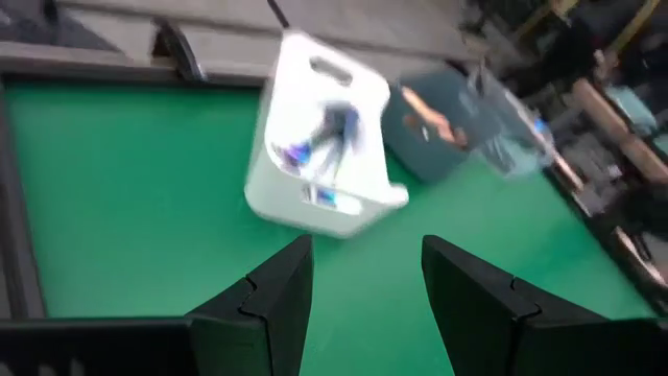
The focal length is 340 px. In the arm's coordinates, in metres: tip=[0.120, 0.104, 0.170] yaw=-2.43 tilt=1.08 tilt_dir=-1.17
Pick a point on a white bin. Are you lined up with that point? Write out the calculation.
White bin: at (279, 189)
Going straight down, the gripper lands at: (221, 355)
Gap right in the picture ≈ 0.010 m
Gap up in the picture ≈ 0.118 m
Picture right, in the arm's axes = (cos(yaw), sin(yaw)) = (cos(-2.43), sin(-2.43)) = (-0.757, -0.653)
Picture up, in the arm's axes = (-sin(yaw), cos(yaw)) = (0.653, -0.757)
Move = gap right × picture right + gap up × picture up = 0.010 × (-0.757, -0.653) + 0.118 × (0.653, -0.757) = (0.069, -0.096) m
Goal = tip + move = (0.120, 0.104) + (0.069, -0.096) = (0.189, 0.008) m
Distance to move = √(0.069² + (-0.096)²) = 0.118 m
Lined up (within 0.02 m)? 0.118 ≥ 0.02, so no
